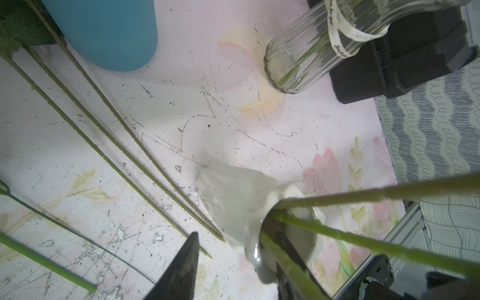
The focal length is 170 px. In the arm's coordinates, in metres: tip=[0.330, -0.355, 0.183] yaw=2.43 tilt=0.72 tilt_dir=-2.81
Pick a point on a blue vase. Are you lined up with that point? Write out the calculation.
Blue vase: pixel (109, 29)
Where the gripper would land, going straight down: (191, 198)
Gap right in the image: about -0.092 m
Gap up in the image: about 0.157 m
Image right, in the arm's axes = (cos(yaw), sin(yaw)) = (cos(2.43), sin(2.43)) = (-0.757, 0.653)
Image up, in the arm's axes = (-sin(yaw), cos(yaw)) = (-0.653, -0.757)
Move = gap right * image right + gap up * image up = -0.092 * (-0.757, 0.653) + 0.157 * (-0.653, -0.757) = (-0.033, -0.179) m
Goal = tip + move = (0.330, -0.355) + (-0.033, -0.179) = (0.297, -0.534) m
Distance to move = sqrt((-0.033)^2 + (-0.179)^2) = 0.182 m
Lined up (within 0.02 m)? 0.182 >= 0.02, so no
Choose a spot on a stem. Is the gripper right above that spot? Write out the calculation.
Stem: pixel (40, 258)
Where the gripper would land, going straight down: (191, 198)
Gap right in the image: about -0.155 m
Gap up in the image: about -0.051 m
Image right, in the arm's axes = (cos(yaw), sin(yaw)) = (cos(2.43), sin(2.43)) = (-0.757, 0.653)
Image up, in the arm's axes = (-sin(yaw), cos(yaw)) = (-0.653, -0.757)
Move = gap right * image right + gap up * image up = -0.155 * (-0.757, 0.653) + (-0.051) * (-0.653, -0.757) = (0.151, -0.063) m
Goal = tip + move = (0.330, -0.355) + (0.151, -0.063) = (0.481, -0.418) m
Distance to move = sqrt(0.151^2 + (-0.063)^2) = 0.164 m
Lined up (within 0.02 m)? 0.164 >= 0.02, so no
